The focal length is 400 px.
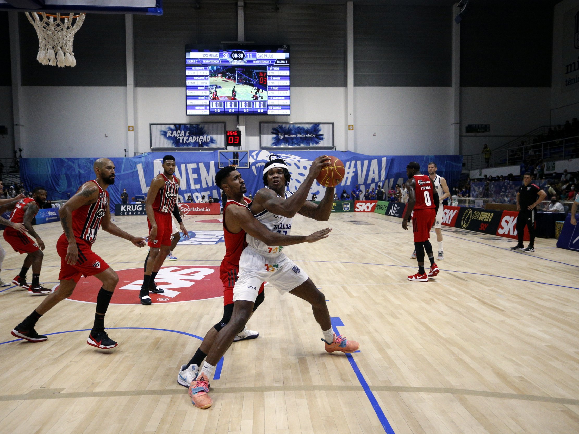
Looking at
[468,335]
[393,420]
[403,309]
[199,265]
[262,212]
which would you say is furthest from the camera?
[199,265]

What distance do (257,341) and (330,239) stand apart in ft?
28.3

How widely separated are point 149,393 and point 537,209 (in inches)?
532

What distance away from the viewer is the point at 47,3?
15.5 feet

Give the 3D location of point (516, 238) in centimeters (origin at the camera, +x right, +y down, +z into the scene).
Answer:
(673, 64, 1181)

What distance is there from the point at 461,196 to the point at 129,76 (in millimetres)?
22807

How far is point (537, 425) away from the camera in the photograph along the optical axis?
8.50ft

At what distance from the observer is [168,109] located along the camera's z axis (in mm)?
27979

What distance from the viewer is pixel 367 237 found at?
12.9 meters

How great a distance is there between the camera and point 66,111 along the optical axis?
28024mm

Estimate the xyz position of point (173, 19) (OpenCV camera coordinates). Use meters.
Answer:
(-7.87, -13.39, 27.42)

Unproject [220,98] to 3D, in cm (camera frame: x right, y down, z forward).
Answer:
(-452, -778, 2647)

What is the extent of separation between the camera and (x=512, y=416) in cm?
270

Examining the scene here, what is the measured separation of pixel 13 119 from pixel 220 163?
48.8ft

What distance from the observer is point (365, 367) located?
11.5 feet

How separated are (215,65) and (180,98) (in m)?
3.57

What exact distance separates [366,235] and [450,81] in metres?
20.3

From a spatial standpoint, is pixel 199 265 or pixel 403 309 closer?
pixel 403 309

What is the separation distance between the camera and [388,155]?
94.2 feet

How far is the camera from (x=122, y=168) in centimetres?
2569

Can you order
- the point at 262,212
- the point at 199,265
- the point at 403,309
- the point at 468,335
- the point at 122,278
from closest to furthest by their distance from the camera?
1. the point at 262,212
2. the point at 468,335
3. the point at 403,309
4. the point at 122,278
5. the point at 199,265

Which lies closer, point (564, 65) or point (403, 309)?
point (403, 309)

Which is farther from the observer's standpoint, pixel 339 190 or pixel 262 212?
pixel 339 190
